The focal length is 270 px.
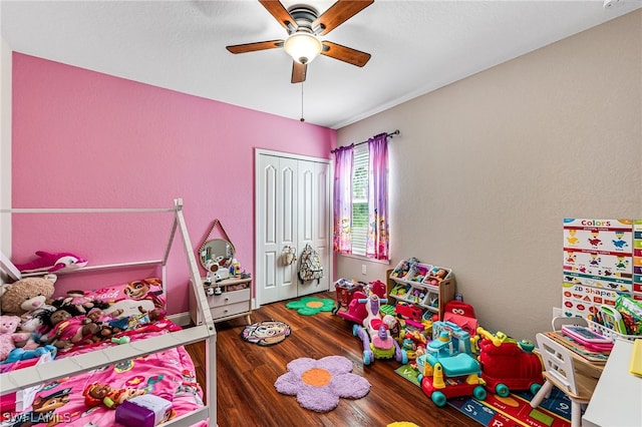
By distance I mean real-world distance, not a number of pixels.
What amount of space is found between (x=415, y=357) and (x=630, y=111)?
7.68 ft

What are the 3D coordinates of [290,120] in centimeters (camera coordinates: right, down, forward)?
(-44, -134, 385)

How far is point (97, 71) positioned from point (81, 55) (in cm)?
27

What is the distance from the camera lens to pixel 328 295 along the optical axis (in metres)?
4.09

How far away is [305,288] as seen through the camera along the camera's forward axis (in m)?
4.03

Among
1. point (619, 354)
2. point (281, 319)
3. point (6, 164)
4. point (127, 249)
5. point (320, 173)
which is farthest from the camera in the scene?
point (320, 173)

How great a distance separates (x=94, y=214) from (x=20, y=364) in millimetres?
1455

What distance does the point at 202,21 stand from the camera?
1.88m

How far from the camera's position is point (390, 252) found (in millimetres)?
3389

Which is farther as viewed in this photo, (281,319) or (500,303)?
(281,319)

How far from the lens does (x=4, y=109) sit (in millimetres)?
2098

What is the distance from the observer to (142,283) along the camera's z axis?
2.56m

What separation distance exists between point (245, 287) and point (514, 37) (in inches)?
132

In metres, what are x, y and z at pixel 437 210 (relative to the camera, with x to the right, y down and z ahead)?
(1.27, -0.03, 2.88)

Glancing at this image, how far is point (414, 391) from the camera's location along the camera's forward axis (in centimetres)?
191

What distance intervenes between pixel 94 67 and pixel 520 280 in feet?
13.9

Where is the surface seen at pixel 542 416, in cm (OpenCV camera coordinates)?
(138, 127, 166)

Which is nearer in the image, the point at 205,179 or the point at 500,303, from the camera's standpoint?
the point at 500,303

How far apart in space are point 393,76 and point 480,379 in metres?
2.70

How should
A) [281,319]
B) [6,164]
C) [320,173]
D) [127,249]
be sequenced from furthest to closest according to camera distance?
[320,173] → [281,319] → [127,249] → [6,164]

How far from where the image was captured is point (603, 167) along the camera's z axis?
187cm

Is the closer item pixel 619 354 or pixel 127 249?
pixel 619 354

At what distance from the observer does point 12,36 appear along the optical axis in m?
2.02
